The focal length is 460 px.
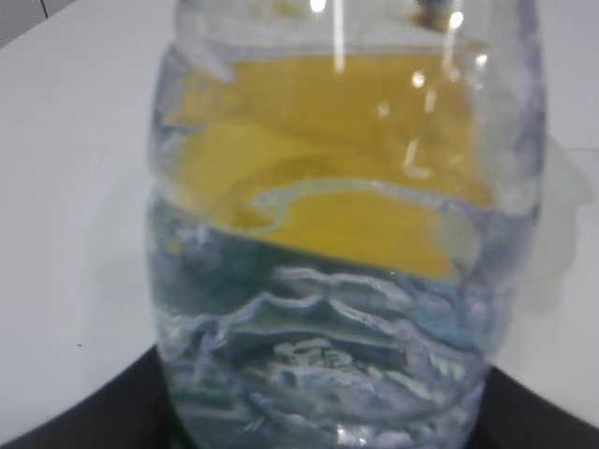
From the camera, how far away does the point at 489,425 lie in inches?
2.61

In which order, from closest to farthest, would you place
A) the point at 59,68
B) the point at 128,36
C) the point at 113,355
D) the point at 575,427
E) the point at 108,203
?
the point at 575,427, the point at 113,355, the point at 108,203, the point at 59,68, the point at 128,36

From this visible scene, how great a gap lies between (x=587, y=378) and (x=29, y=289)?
27.8 centimetres

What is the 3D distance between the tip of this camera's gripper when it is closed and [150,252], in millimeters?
177

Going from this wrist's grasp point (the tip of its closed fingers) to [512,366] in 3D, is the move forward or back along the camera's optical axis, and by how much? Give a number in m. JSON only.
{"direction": "forward", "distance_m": 0.091}

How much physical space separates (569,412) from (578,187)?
0.615 feet

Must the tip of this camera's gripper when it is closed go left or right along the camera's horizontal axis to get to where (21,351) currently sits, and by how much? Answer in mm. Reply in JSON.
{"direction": "left", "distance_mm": 133}

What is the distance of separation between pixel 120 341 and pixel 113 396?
0.16m

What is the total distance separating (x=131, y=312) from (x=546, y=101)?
0.41 meters

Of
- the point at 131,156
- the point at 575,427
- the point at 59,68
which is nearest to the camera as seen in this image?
the point at 575,427

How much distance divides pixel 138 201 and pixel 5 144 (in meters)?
0.15

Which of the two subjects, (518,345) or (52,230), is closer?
(518,345)

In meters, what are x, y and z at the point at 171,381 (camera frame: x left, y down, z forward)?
(0.023, 0.030, 0.082)

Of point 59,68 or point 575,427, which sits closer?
point 575,427

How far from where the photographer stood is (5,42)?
871mm

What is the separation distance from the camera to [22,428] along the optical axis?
0.614ft

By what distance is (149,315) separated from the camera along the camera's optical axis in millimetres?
234

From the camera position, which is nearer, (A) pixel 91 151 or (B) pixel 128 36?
(A) pixel 91 151

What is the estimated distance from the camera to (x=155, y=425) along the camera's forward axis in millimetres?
68

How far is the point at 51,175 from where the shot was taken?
342mm

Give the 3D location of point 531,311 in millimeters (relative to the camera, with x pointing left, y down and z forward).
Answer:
(-118, 52, 237)

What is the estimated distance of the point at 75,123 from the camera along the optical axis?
409 millimetres

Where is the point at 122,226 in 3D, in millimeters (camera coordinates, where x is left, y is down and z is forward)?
(113, 11, 293)

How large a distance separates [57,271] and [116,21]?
1.706ft

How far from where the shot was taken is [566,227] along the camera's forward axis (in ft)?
0.96

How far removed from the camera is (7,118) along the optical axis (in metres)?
0.42

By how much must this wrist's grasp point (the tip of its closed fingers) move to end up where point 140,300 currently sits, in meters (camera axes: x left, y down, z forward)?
(0.086, 0.016, 0.122)
